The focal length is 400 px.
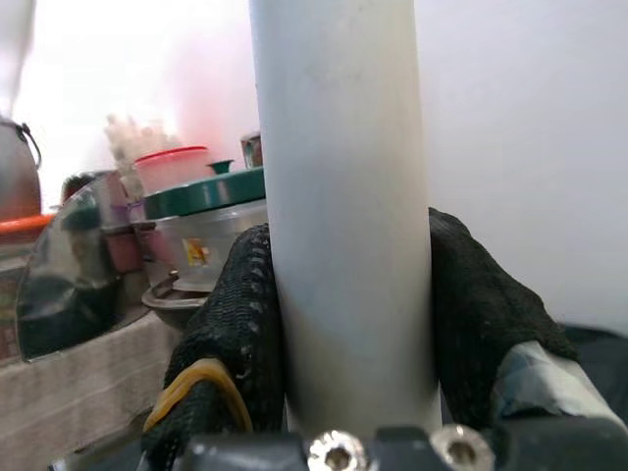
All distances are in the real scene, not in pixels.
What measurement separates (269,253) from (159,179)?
946 millimetres

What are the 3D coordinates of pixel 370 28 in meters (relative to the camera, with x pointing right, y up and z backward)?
(0.009, 0.032, -0.062)

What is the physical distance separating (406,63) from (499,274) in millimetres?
39

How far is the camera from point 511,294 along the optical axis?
62 mm

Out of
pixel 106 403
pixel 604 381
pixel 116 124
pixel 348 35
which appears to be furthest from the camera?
pixel 116 124

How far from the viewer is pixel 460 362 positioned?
65 millimetres

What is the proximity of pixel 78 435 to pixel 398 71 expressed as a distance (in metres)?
0.952

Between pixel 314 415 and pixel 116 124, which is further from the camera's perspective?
pixel 116 124

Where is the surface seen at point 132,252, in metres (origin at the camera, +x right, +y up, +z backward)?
(-0.422, -0.046, -0.918)

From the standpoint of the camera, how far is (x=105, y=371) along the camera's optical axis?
809 mm

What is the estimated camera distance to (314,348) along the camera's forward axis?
71mm

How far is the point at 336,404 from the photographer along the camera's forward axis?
0.073 meters

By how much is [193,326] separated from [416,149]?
0.047 meters

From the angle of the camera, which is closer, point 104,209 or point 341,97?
point 341,97

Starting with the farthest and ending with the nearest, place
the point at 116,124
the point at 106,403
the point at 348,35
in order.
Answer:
1. the point at 116,124
2. the point at 106,403
3. the point at 348,35

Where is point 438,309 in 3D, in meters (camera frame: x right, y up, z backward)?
(0.023, -0.014, -0.072)

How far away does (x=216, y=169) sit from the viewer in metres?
0.792

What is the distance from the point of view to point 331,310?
0.223ft

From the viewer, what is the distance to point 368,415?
7.3 centimetres

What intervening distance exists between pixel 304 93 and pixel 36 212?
0.975m

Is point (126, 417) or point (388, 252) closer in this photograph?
point (388, 252)

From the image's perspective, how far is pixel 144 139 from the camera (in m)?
1.114
